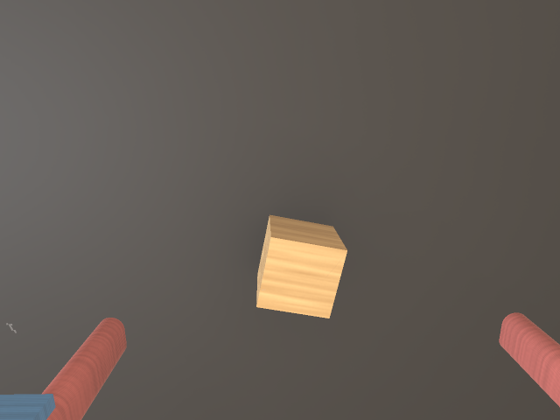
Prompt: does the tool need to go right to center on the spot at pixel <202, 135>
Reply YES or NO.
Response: NO

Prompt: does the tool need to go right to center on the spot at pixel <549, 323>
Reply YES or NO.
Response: YES

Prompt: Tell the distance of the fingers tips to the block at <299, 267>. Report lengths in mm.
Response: The block at <299, 267> is 26mm away.

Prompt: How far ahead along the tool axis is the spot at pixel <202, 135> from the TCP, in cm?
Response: 5.0cm or so.

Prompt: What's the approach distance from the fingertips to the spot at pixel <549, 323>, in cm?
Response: Roughly 5.5cm ahead of the tips.

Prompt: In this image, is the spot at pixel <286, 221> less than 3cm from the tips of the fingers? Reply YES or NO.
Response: NO

